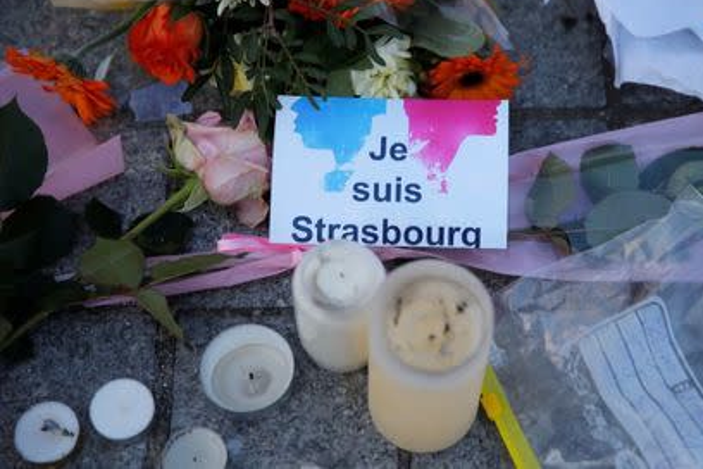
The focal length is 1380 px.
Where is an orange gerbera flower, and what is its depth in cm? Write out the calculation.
Position in the image: (476, 76)
Endpoints: (429, 81), (519, 73)
Apparent span = sqrt((519 - 429)^2 + (81 - 73)^2) = 90 px
Real span ≈ 5.9 cm
Distance from the camera = focal length * real span / apparent span = 1380 * 5.9 / 90 = 90.5 cm
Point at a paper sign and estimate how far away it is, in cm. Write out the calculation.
Position in the image: (391, 173)
Endpoints: (273, 171), (507, 175)
Apparent span = sqrt((507 - 273)^2 + (175 - 171)^2) = 234 px
Real span ≈ 15.2 cm
Distance from the camera = focal length * real span / apparent span = 1380 * 15.2 / 234 = 89.6 cm
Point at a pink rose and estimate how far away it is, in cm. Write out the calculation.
Position in the image: (226, 162)
Endpoints: (173, 118), (267, 211)
Apparent span = sqrt((267 - 173)^2 + (211 - 118)^2) = 132 px
Real span ≈ 8.5 cm
Distance from the camera = focal length * real span / apparent span = 1380 * 8.5 / 132 = 88.9 cm
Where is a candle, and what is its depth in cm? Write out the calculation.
Position in the image: (428, 354)
Endpoints: (417, 450), (438, 261)
Apparent span = sqrt((438 - 417)^2 + (450 - 261)^2) = 190 px
Real span ≈ 10.3 cm
Distance from the camera = focal length * real span / apparent span = 1380 * 10.3 / 190 = 74.8 cm
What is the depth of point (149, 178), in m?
0.94
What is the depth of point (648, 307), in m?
0.87
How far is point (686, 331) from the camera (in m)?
0.87
